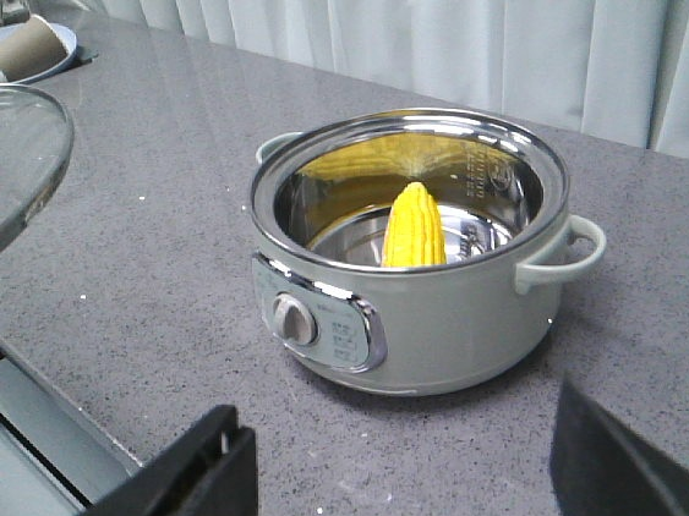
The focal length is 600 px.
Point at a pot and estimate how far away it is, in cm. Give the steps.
Pixel: (436, 329)
Edge pixels: (254, 255), (604, 248)
Size in pixels = sqrt((604 - 254)^2 + (255 - 248)^2) = 350 px
Real size ≈ 23.5 cm
Depth = focal length * real size / size in pixels = 600 * 23.5 / 350 = 40.3 cm
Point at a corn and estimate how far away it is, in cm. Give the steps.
Pixel: (414, 243)
Edge pixels: (388, 224), (441, 224)
Size in pixels = 441 - 388 = 53 px
Real size ≈ 4.3 cm
Depth = focal length * real size / size in pixels = 600 * 4.3 / 53 = 48.7 cm
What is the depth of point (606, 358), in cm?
48.0
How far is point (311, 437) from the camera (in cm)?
43.7
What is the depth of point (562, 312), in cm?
52.4
